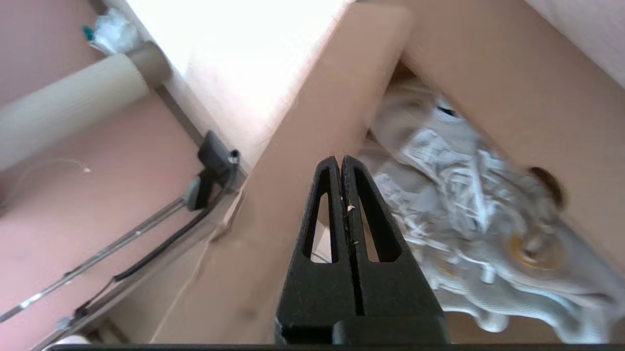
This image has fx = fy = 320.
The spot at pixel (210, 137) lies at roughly 1076 mm from the camera.
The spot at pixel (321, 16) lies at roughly 376 mm from the camera.
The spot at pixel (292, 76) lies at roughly 502 mm from the camera.
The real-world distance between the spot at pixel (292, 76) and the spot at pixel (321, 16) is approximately 137 mm.
